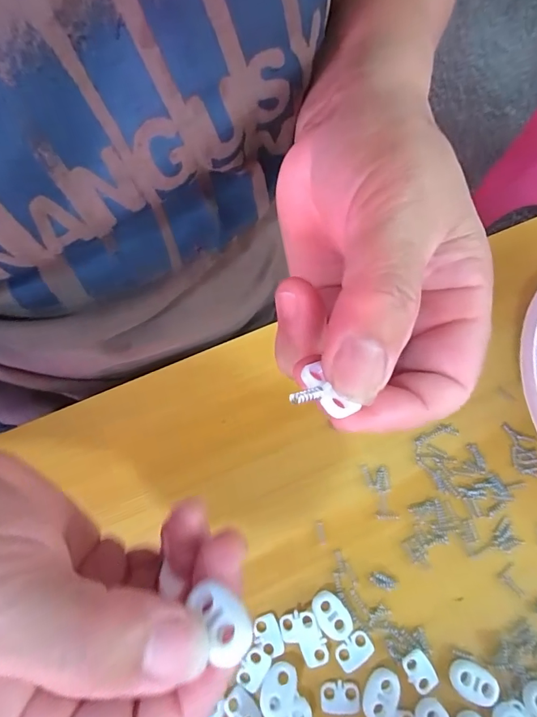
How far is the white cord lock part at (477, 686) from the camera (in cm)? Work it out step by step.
Edges: (450, 667), (498, 699)
Real span ~ 2.7 cm
Span in the image = sqrt((498 - 450)**2 + (699 - 667)**2) = 58 px
Focal length ~ 410 px
Depth = focal length * real span / span in the image = 410 * 2.7 / 58 = 19.1 cm
